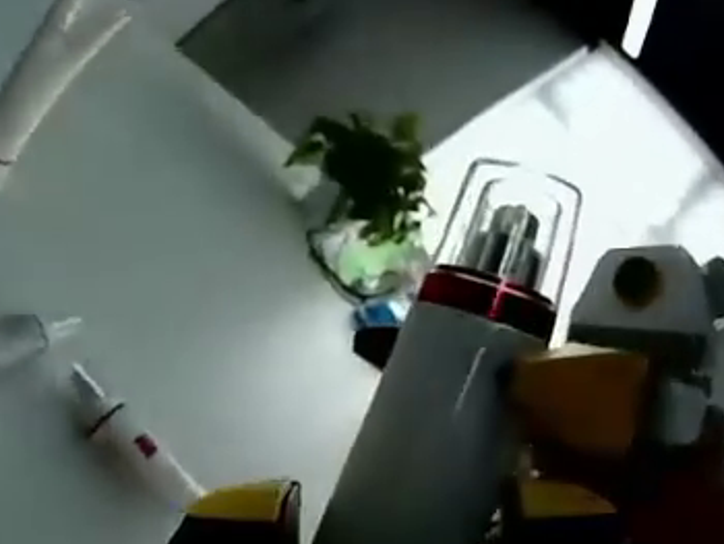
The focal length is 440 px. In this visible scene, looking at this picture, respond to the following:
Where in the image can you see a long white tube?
(36,79)

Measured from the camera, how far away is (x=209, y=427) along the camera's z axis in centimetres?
33.9

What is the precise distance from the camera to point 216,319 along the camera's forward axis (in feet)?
1.51

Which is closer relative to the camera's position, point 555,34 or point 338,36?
point 555,34

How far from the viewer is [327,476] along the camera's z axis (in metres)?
0.43

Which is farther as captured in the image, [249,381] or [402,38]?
[402,38]

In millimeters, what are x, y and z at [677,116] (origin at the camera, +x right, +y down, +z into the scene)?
(1956, -1004, 2119)

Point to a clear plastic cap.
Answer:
(561, 224)

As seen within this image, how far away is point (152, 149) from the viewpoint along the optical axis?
570 mm

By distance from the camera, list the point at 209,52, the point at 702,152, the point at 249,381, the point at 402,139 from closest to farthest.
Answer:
the point at 249,381 → the point at 402,139 → the point at 702,152 → the point at 209,52

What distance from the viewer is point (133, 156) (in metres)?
0.51

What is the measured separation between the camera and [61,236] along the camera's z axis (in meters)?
0.31

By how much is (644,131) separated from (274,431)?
2718mm

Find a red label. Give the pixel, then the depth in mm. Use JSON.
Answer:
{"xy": [139, 443], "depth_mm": 231}

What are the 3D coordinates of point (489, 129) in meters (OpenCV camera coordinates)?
(0.746, -0.859, 2.455)

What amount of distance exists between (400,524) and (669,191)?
2737mm

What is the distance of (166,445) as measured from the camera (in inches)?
11.14

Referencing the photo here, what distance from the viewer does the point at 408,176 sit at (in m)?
1.06

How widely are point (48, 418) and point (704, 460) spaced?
36.0 cm

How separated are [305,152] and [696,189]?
2.34 m
